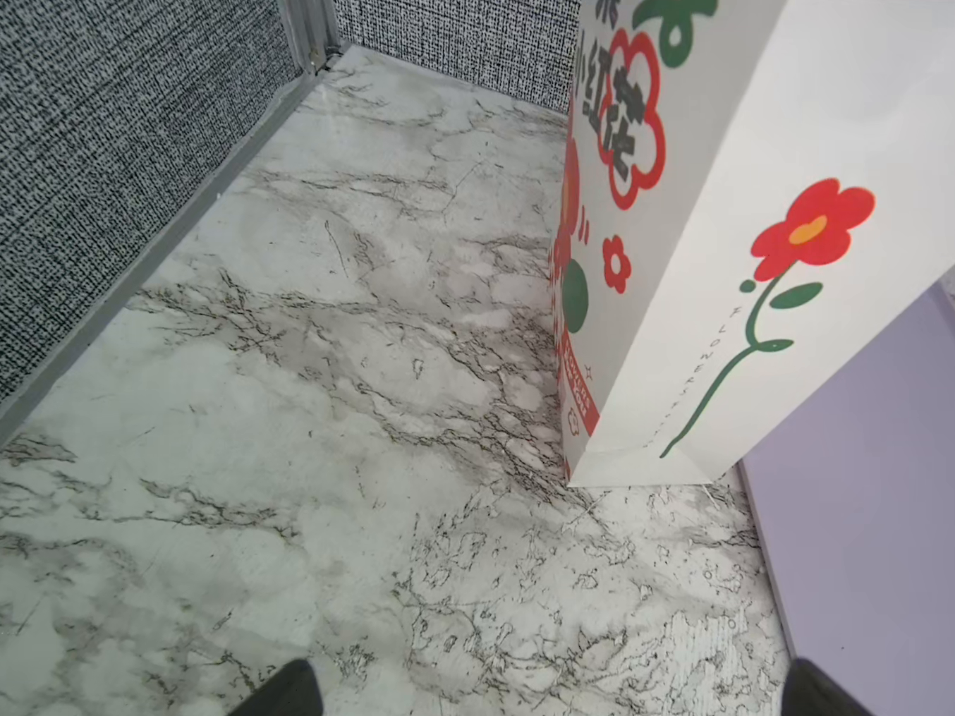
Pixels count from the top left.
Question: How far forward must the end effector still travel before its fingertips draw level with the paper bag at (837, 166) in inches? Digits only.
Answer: 3.7

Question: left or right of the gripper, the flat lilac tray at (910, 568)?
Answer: right

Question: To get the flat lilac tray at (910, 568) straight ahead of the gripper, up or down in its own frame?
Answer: down

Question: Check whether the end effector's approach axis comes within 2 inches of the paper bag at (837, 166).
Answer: no

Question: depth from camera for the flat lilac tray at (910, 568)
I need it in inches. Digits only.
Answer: 13.4

